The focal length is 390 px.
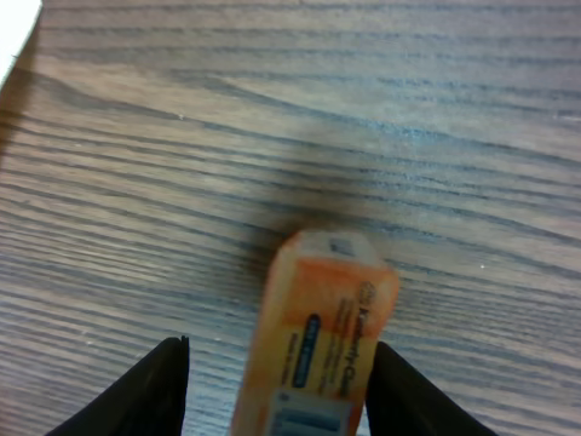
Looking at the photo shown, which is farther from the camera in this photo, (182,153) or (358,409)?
(182,153)

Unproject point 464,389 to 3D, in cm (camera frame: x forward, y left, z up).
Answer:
(12.5, -5.5, -5.4)

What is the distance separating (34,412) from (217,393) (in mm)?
71

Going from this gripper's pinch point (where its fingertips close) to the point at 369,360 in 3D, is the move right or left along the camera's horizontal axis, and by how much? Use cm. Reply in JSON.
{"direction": "right", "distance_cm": 1.9}

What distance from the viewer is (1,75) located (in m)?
0.124

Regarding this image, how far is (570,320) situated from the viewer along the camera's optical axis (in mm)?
121

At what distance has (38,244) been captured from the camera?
5.42 inches

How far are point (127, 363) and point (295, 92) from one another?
0.110m

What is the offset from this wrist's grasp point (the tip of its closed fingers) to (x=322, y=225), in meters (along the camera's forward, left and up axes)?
(0.032, -0.013, 0.032)

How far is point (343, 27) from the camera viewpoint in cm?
12.4

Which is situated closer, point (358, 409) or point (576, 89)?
point (358, 409)

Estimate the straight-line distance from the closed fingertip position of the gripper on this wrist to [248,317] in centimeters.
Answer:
3.8

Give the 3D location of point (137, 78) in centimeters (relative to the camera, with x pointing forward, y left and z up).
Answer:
(13.1, 5.2, 4.8)

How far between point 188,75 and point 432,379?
0.127 meters

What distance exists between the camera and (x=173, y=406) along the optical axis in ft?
0.275

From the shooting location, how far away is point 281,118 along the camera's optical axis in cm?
12.7

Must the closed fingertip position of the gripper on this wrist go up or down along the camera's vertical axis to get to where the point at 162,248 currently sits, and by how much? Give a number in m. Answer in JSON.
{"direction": "up", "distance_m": 0.024}

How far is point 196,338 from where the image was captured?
13.3 cm

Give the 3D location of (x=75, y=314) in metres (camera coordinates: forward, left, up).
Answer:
(0.137, 0.077, -0.034)

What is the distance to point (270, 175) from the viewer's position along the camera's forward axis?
0.421 ft

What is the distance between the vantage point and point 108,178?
0.440ft

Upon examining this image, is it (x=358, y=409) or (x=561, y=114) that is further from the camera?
(x=561, y=114)

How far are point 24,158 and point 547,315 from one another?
0.597 ft

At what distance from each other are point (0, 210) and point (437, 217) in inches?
5.99

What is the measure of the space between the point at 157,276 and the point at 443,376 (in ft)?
0.325
